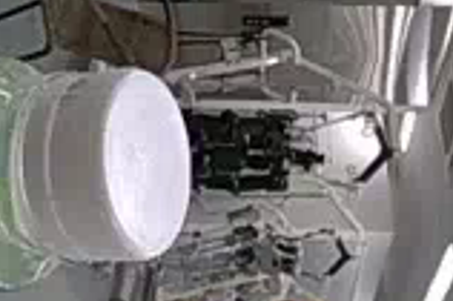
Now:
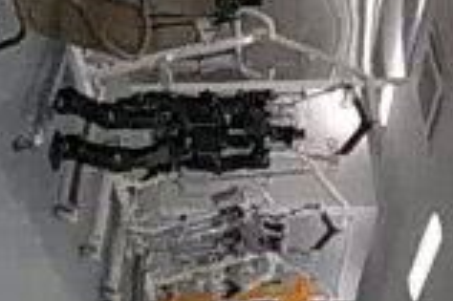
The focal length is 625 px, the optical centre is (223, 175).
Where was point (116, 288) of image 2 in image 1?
[126, 300]
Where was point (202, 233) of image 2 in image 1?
[215, 251]
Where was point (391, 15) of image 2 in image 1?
[417, 42]
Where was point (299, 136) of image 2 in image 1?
[318, 160]
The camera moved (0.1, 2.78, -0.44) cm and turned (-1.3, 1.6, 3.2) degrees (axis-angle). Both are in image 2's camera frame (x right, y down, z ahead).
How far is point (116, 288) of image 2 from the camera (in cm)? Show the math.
Same point in image 1: (126, 300)
Lens distortion: small
With the camera's turn undone = (126, 300) rotated by (1.3, -1.6, -3.2) degrees = (115, 292)
Shift in y = 292 - 288 = 4 px, too small to triangulate
Depth by eye ~ 449.9 cm
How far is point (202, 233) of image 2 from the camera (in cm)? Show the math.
Same point in image 1: (215, 251)
Lens distortion: small
With the camera's turn undone = (215, 251) rotated by (1.3, -1.6, -3.2) degrees = (201, 238)
Shift in y = 238 - 233 = 5 px, too small to triangulate
Depth by eye ~ 461.2 cm
